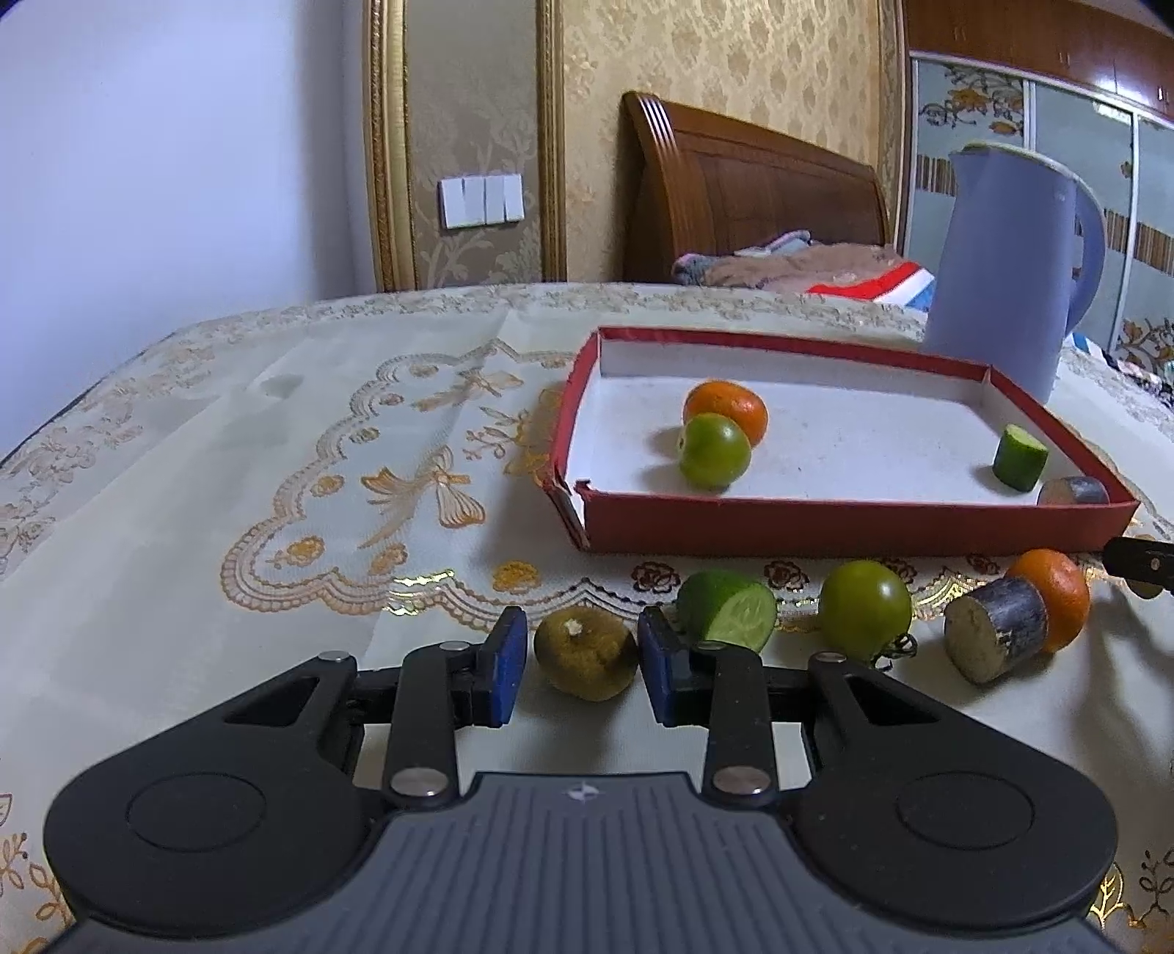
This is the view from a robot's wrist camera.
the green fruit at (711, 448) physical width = 3 centimeters
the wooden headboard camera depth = 125 centimeters
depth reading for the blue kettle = 35 centimeters
